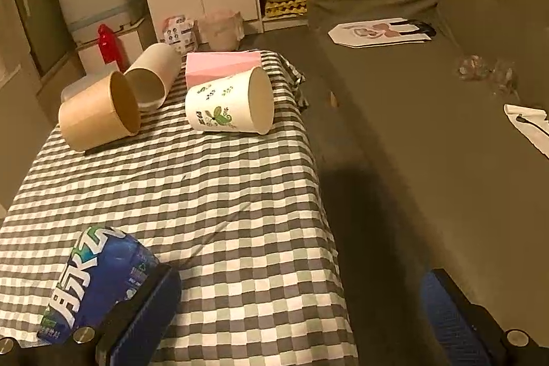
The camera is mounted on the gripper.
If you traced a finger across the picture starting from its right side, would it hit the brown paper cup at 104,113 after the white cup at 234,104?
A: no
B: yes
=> B
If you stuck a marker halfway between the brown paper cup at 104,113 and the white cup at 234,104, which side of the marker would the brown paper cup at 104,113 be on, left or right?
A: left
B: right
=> A
